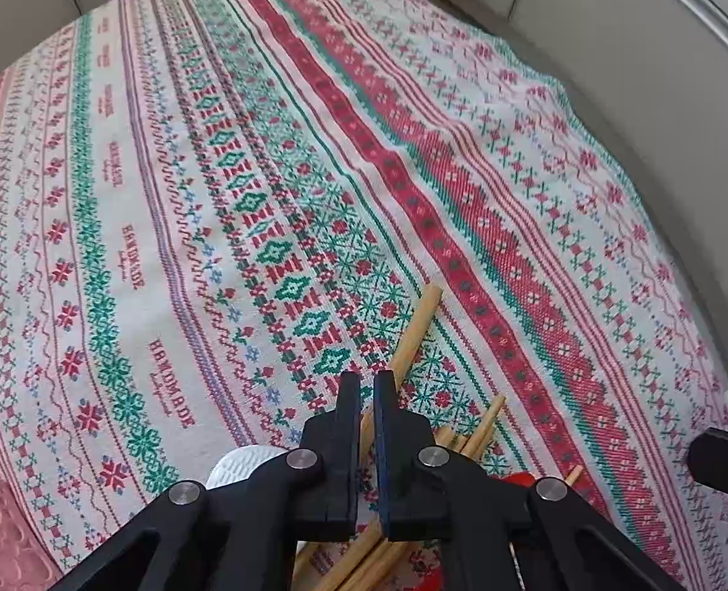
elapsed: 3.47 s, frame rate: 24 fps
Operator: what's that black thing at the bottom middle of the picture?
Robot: it's a gripper with two dark fingers.
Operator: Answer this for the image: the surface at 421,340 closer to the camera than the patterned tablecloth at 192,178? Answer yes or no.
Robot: Yes
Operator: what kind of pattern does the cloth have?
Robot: stripes of folk-style flowers, diamonds and zigzags
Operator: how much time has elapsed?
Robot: 3.47 seconds have elapsed.
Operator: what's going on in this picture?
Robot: a black two-fingered gripper is held over some thin wooden sticks and a few partly hidden items on a patterned cloth.
